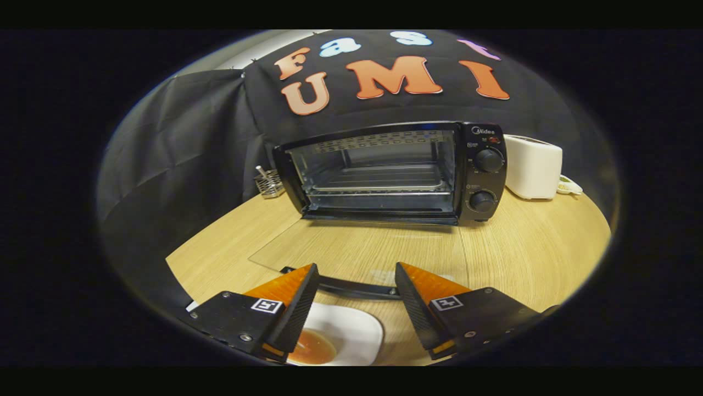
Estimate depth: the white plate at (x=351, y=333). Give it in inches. 5.4 inches.
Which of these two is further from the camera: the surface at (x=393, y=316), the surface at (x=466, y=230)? The surface at (x=466, y=230).
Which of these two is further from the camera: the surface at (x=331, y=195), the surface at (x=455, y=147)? I'd go with the surface at (x=331, y=195).
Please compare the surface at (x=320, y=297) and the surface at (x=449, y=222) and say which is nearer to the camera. It's the surface at (x=320, y=297).
